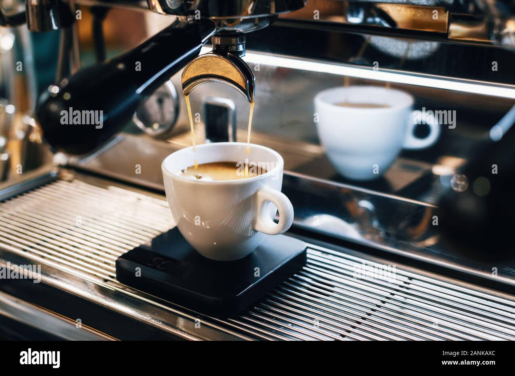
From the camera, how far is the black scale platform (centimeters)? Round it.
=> I'd estimate 63 centimetres.
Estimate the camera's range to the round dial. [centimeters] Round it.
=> Estimated at 80 centimetres.
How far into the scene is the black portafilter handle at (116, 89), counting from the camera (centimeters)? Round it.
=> It's about 51 centimetres away.
